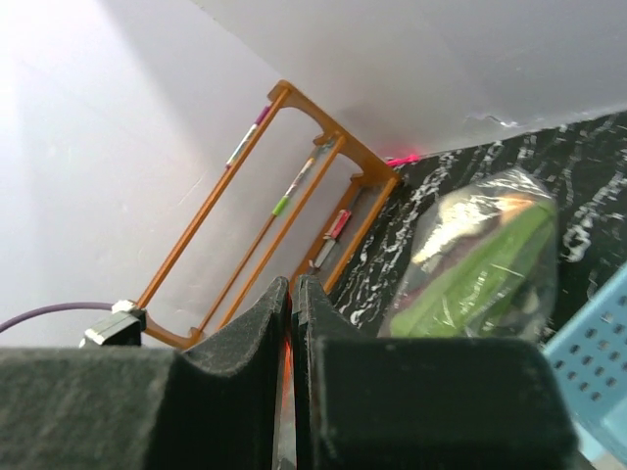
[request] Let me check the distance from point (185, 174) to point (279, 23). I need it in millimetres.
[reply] 345 millimetres
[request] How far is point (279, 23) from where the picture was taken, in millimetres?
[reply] 698 millimetres
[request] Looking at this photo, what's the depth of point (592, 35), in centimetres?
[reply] 40.4 centimetres
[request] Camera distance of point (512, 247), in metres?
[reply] 0.360 metres
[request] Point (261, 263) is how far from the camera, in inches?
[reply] 27.0 inches
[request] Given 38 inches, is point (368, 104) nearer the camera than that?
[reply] Yes
